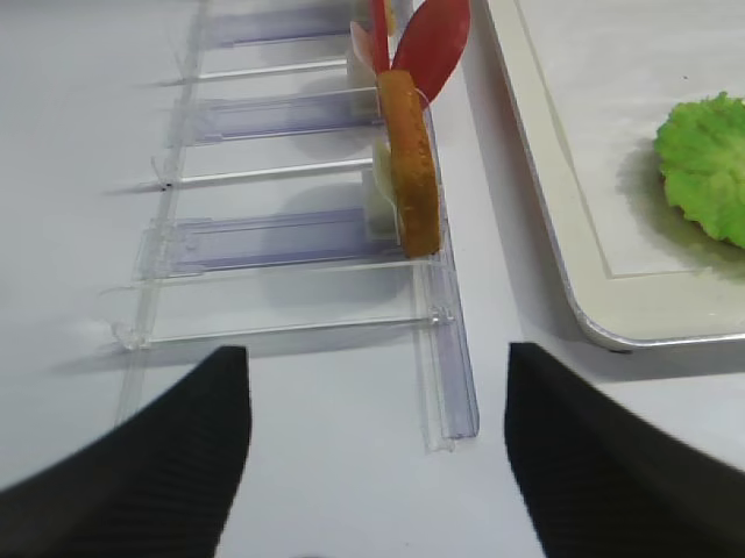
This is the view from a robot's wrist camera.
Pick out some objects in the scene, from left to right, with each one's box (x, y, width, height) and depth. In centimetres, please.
red spoon: [369, 0, 21, 74], 35.5 cm
orange sponge: [378, 71, 63, 187], 25.7 cm
red spoon: [392, 0, 78, 102], 35.9 cm
white tray: [488, 0, 257, 350], 30.3 cm
green lettuce: [654, 93, 91, 155], 33.9 cm

